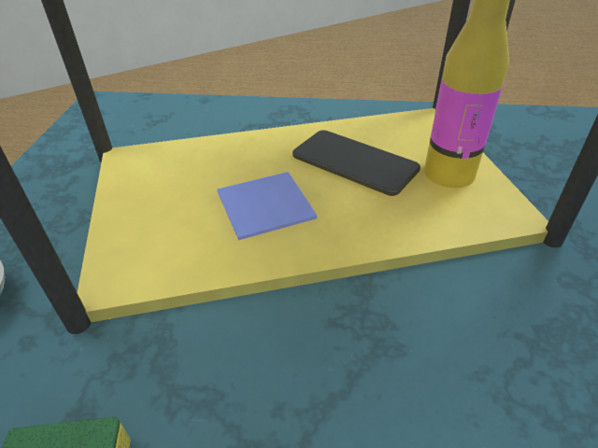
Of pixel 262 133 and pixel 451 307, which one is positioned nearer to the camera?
pixel 451 307

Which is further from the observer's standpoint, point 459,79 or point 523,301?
point 459,79

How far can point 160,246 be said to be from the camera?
462 millimetres

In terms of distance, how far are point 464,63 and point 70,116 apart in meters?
0.57

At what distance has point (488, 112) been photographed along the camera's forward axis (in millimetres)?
467

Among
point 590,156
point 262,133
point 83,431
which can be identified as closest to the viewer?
point 83,431

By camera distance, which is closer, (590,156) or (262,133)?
(590,156)

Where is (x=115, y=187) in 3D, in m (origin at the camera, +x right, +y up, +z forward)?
(-0.215, 0.043, 0.539)

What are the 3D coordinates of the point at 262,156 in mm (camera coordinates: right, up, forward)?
(-47, 86, 582)

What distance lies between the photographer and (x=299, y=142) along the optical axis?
606 millimetres

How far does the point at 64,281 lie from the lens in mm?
367

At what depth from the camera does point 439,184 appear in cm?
53.0

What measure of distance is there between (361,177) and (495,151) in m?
0.21

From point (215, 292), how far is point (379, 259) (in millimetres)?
159

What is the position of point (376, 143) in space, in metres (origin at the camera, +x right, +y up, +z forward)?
(0.101, 0.106, 0.601)

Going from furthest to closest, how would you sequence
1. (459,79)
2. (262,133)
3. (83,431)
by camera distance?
(262,133) > (459,79) > (83,431)

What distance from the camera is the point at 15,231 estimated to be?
1.055 ft

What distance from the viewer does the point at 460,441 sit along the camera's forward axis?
329mm

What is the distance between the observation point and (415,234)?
469 mm

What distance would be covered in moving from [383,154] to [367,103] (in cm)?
18.2

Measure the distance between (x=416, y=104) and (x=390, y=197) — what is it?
26.3 centimetres

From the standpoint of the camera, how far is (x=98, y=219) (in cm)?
49.5

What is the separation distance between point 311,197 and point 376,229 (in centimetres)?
8.5
